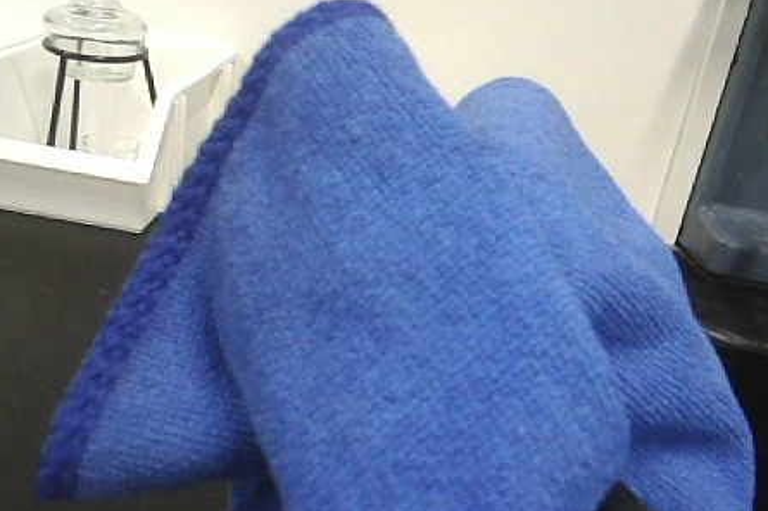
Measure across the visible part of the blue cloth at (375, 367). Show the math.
Physical span ~ 9.1 cm
Edges: (79, 498), (663, 241)
Span in the image = sqrt((663 - 79)**2 + (498 - 241)**2) = 638 px
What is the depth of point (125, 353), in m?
0.115
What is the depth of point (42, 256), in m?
0.627
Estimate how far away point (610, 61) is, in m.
0.814
